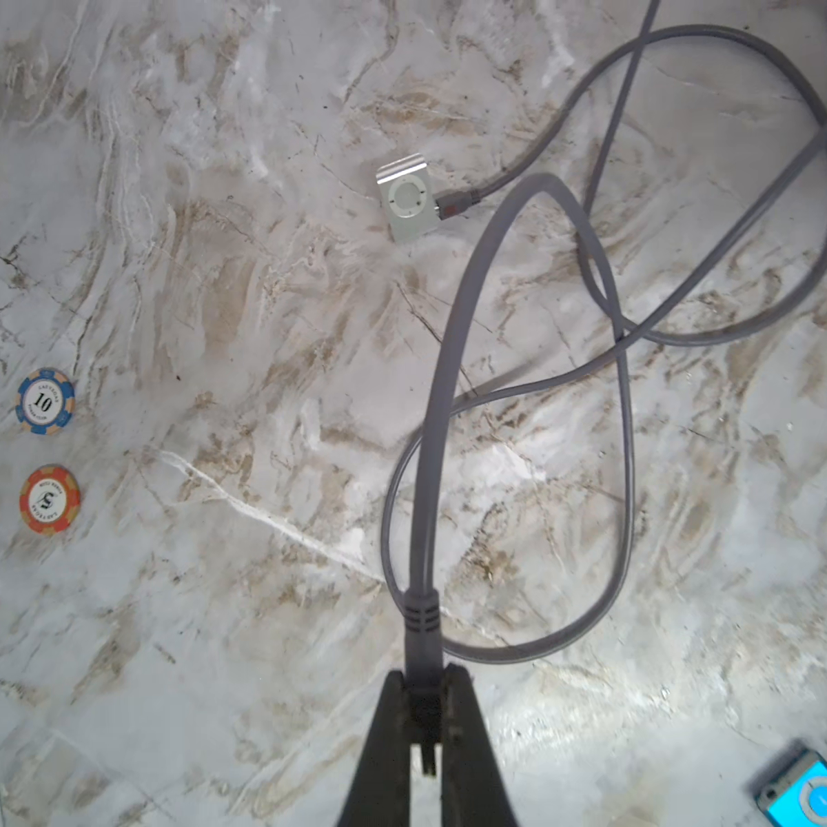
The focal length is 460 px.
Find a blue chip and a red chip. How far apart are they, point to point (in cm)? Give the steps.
Blue chip: at (43, 409), depth ≈ 30.0 cm
Red chip: at (48, 501), depth ≈ 29.4 cm
Difference in the image plane ≈ 5.6 cm
Depth difference = 30.0 - 29.4 = 0.6 cm
Total distance = sqrt(difference in the image plane^2 + depth difference^2) = sqrt(5.6^2 + 0.6^2) = 5.6 cm
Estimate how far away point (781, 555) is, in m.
0.253
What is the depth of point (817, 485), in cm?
25.5
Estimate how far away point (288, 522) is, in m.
0.279
